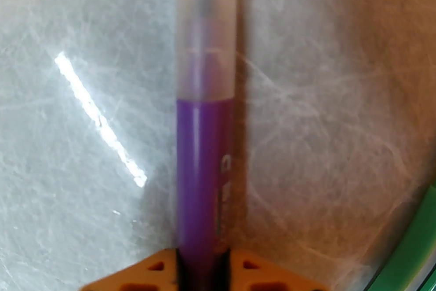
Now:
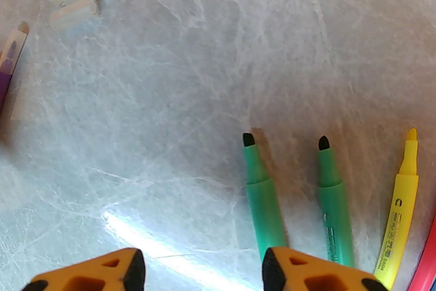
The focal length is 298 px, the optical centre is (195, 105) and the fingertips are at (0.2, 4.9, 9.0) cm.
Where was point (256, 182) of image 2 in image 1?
out of view
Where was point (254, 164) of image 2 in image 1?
out of view
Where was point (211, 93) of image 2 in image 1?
out of view
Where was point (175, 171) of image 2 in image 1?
[364, 116]
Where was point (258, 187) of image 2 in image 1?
out of view
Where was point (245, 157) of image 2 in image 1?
out of view
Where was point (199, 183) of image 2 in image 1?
[382, 154]
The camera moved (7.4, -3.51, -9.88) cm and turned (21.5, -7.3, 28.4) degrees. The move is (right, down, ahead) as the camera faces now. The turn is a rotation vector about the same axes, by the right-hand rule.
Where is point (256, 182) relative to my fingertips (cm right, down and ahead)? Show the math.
Same point in image 1: out of view, so can't triangulate
Estimated depth ≈ 14.7 cm
Right of the camera ≈ 3.2 cm
Down from the camera ≈ 4.0 cm
From the fingertips = (right, down, depth) − fingertips = (3.2, 4.0, 14.7) − (0.2, 4.9, 9.0) = (3.0, -0.9, 5.7) cm
Between the fingers? no
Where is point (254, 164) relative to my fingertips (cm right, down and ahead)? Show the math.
Same point in image 1: out of view, so can't triangulate
Estimated depth ≈ 15.0 cm
Right of the camera = (x − centre x) × depth / focal length = (254 − 195) × 15.0 / 298 = 3.0 cm
Down from the camera = (y − centre y) × depth / focal length = (164 − 105) × 15.0 / 298 = 3.0 cm
From the fingertips = (right, down, depth) − fingertips = (3.0, 3.0, 15.0) − (0.2, 4.9, 9.0) = (2.8, -1.9, 6.0) cm
Between the fingers? no
